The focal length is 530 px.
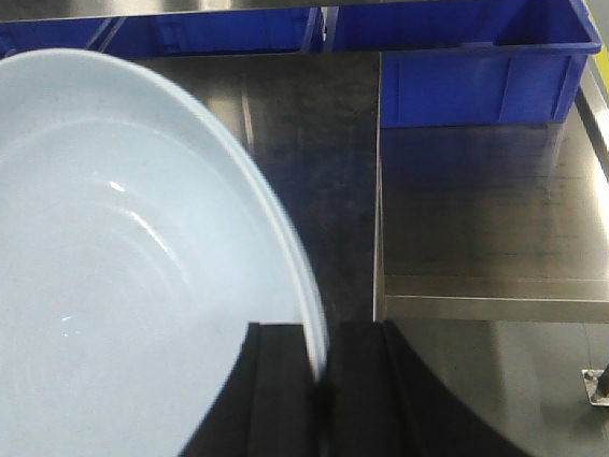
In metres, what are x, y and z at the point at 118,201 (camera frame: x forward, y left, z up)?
(0.177, 0.061, 0.009)

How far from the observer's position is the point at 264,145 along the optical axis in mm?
385

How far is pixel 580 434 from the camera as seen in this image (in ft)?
3.097

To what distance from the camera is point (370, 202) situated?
32.3cm

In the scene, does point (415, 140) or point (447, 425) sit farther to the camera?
point (415, 140)

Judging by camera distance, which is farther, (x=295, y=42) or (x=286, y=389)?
(x=295, y=42)

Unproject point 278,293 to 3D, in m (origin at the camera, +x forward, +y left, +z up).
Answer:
(0.148, 0.007, -0.018)

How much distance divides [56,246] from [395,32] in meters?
1.188

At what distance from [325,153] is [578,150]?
730 millimetres

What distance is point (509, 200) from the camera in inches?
34.20

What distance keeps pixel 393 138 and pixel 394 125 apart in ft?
0.124

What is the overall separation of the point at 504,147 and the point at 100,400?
90.8cm

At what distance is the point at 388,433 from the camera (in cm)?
8.4

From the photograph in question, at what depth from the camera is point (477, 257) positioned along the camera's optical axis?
2.600ft

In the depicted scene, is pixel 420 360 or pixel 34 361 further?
pixel 34 361

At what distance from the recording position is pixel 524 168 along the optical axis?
91.3 cm

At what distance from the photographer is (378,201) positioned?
33.5cm

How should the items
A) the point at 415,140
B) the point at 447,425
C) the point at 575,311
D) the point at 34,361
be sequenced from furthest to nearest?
the point at 415,140, the point at 575,311, the point at 34,361, the point at 447,425

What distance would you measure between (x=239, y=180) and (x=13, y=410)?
12.2 centimetres

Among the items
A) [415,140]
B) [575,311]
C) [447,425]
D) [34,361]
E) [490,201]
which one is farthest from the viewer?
[415,140]

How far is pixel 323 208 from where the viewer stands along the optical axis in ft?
1.071

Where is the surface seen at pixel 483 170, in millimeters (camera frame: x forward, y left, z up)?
(924, -314, 102)

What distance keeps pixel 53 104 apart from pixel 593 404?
1073 millimetres
